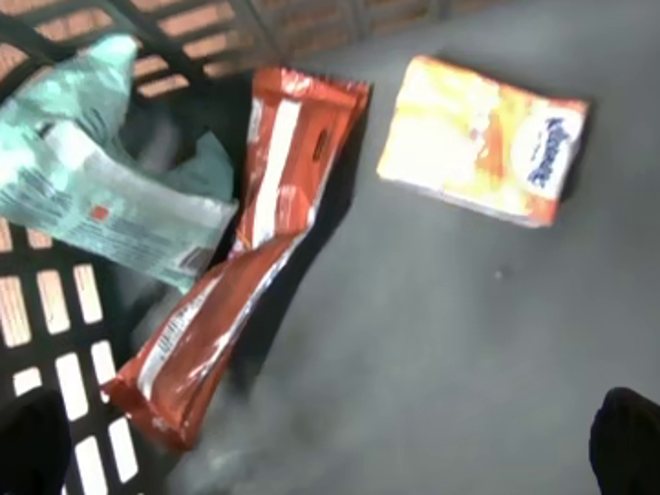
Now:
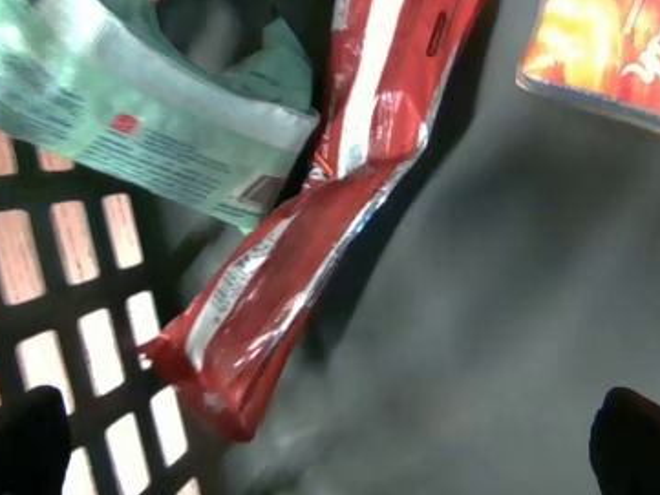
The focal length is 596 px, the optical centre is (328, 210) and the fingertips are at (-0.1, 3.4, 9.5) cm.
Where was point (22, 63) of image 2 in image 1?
[32, 175]
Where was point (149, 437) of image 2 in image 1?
[107, 457]
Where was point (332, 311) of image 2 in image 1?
[252, 354]
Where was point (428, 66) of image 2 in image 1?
[314, 168]
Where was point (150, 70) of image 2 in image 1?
[120, 178]
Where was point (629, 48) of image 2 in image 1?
[446, 155]
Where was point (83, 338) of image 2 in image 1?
[58, 375]
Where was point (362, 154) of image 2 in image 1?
[270, 230]
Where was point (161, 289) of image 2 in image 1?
[117, 340]
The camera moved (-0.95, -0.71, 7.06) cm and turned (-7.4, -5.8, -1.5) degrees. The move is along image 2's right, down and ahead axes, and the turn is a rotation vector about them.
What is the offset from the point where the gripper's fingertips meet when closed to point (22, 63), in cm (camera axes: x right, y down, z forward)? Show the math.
Same point in image 1: (32, 175)
Lens distortion: small
With the camera's turn undone = (32, 175) rotated by (7.4, 5.8, 1.5) degrees = (102, 93)
Shift in x = 102 - 22 = 80 px
Pixels from centre = 102 - 328 = -226 px
Depth = (focal length * move right - pixels from centre * move ahead) / shift = (596 * (-0.95) - (-226) * 7.06) / 80 = (-566.2 - (-1595.56)) / 80 = 1029.36 / 80 = 12.9 cm
Right of the camera = (x - centre x) * depth / focal length = (22 - 328) * 12.9 / 596 = -6.6 cm
Down from the camera = (y - centre y) * depth / focal length = (63 - 210) * 12.9 / 596 = -3.2 cm
From the fingertips = (right, down, depth) - fingertips = (-6.6, -3.2, 12.9) - (-0.1, 3.4, 9.5) = (-6.5, -6.6, 3.4) cm
Between the fingers? no
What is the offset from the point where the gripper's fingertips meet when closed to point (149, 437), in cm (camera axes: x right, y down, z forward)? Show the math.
Same point in image 1: (107, 457)
Lens distortion: small
With the camera's turn undone = (107, 457) rotated by (7.4, 5.8, 1.5) degrees = (176, 360)
Shift in y = 360 - 437 = -77 px
Pixels from centre = 360 - 210 = 150 px
Depth = (focal length * move down - pixels from centre * move ahead) / shift = (596 * (-0.71) - 150 * 7.06) / (-77) = (-423.16 - 1059) / (-77) = -1482.16 / (-77) = 19.2 cm
Right of the camera = (x - centre x) * depth / focal length = (149 - 328) * 19.2 / 596 = -5.8 cm
Down from the camera = (y - centre y) * depth / focal length = (437 - 210) * 19.2 / 596 = 7.3 cm
From the fingertips = (right, down, depth) - fingertips = (-5.8, 7.3, 19.2) - (-0.1, 3.4, 9.5) = (-5.7, 3.9, 9.7) cm
Between the fingers? no
